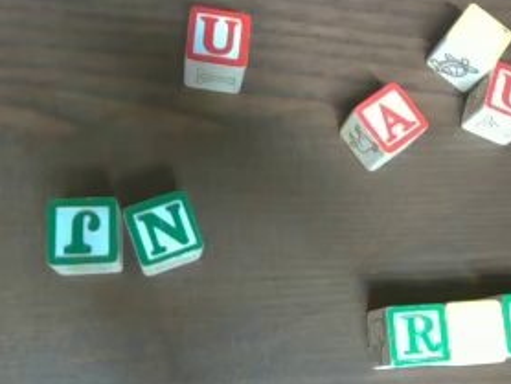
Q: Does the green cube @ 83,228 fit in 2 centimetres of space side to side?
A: nope
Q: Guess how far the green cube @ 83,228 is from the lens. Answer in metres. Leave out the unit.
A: 0.261
